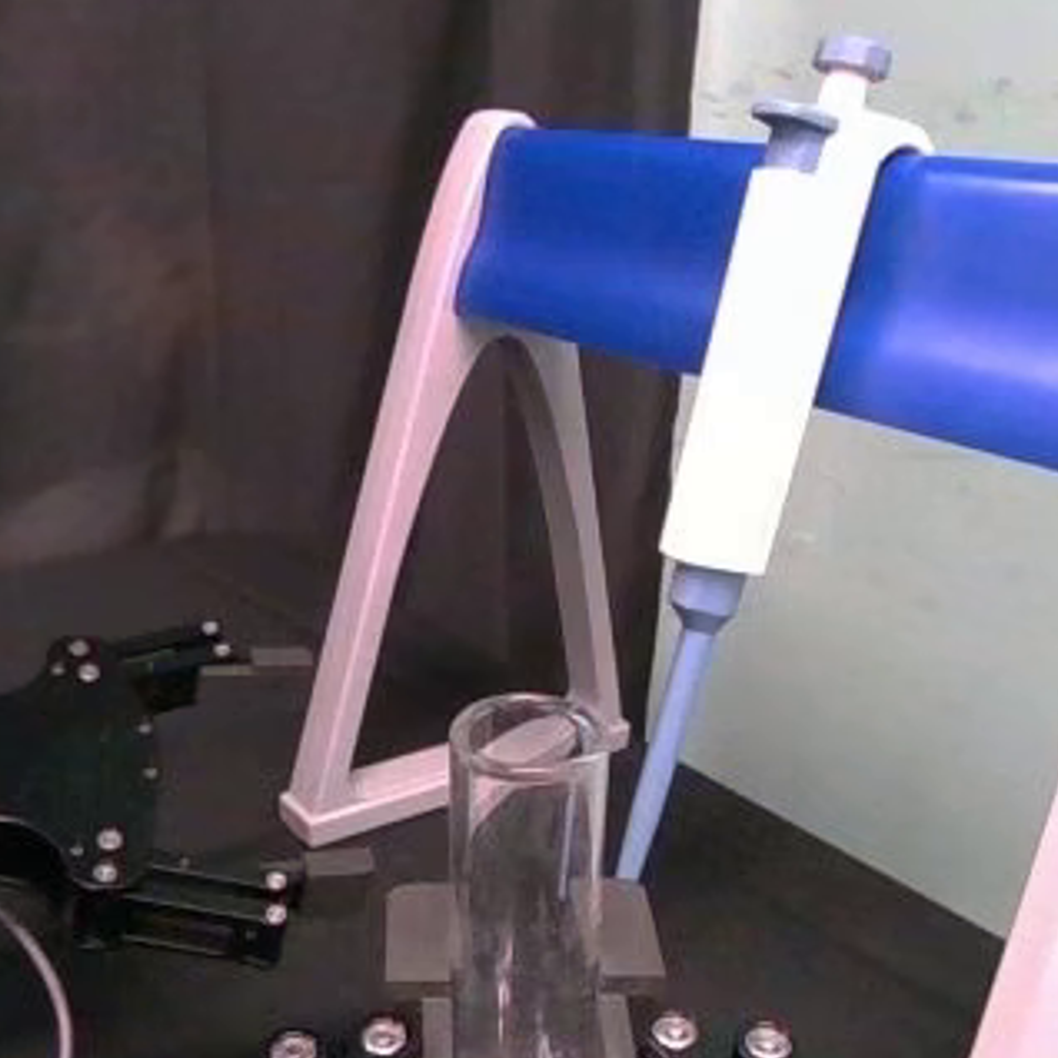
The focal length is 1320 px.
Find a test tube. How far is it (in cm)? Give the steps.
Location: (527, 786)
Opposite edges: (457, 943), (597, 943)
Size in pixels = 597 - 457 = 140 px
Physical size ~ 1.5 cm
Distance from the camera = focal length * physical size / size in pixels = 1320 * 1.5 / 140 = 14.1 cm
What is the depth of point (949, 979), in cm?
44.7
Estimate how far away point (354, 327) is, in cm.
84.7
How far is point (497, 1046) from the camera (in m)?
0.141
